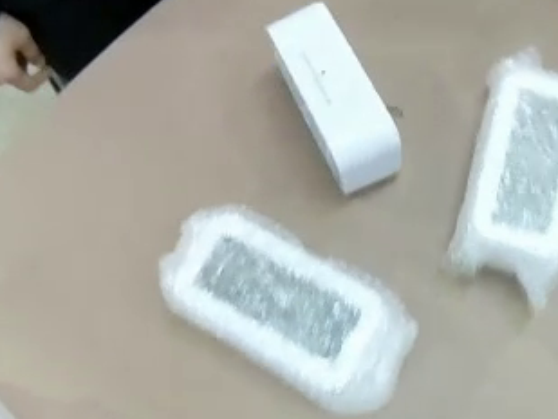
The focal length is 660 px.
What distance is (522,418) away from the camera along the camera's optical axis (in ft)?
1.365

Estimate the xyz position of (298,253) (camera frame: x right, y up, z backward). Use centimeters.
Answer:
(1.3, -2.9, -43.2)

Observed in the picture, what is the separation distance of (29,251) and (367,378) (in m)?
0.298

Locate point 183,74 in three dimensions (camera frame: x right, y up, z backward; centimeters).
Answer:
(-8.4, 11.6, -55.6)

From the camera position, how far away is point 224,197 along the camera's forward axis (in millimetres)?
508

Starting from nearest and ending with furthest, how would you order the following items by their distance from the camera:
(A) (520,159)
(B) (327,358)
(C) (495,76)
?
(B) (327,358) → (A) (520,159) → (C) (495,76)

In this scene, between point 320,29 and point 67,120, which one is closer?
point 320,29

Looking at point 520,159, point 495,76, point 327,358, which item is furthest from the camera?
point 495,76

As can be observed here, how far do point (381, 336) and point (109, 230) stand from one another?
0.239 m

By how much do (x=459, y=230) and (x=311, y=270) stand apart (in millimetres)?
104

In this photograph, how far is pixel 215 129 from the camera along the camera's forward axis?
53.1 cm

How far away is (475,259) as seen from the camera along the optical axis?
0.423 m

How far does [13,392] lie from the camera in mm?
478

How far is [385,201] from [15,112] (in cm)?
144.4

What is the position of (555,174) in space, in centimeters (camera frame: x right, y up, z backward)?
(18.9, 2.8, -42.4)

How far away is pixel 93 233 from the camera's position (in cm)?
51.5

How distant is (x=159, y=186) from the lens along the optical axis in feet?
1.707

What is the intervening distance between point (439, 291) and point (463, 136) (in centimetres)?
12.8

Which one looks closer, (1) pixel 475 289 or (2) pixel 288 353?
(2) pixel 288 353

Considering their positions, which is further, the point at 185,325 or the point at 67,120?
the point at 67,120

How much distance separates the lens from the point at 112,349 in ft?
1.570

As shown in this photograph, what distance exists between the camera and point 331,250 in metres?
0.480

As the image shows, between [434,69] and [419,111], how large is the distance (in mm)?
42
